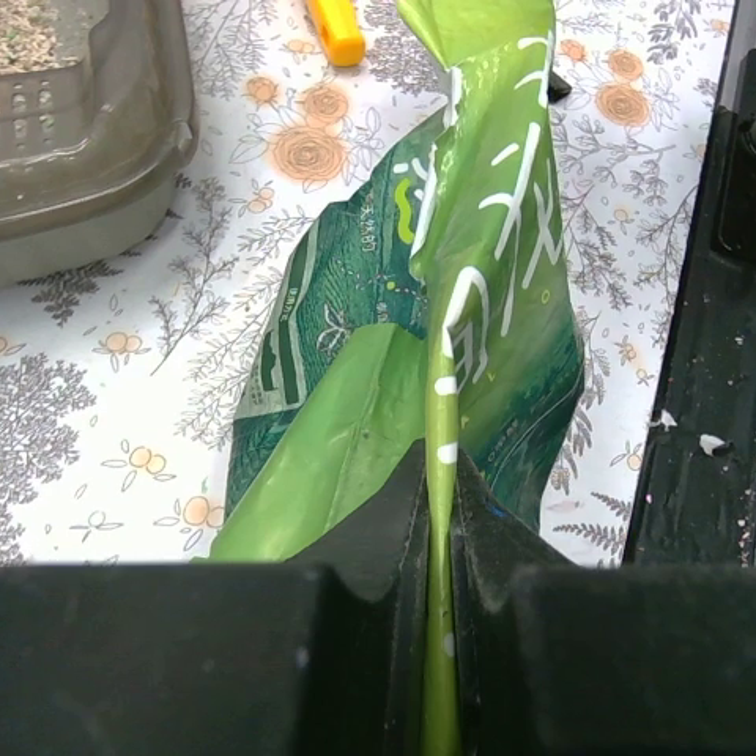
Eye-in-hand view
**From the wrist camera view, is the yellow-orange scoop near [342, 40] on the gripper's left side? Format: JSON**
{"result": true}

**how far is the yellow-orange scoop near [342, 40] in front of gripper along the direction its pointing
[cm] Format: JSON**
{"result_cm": 32.0}

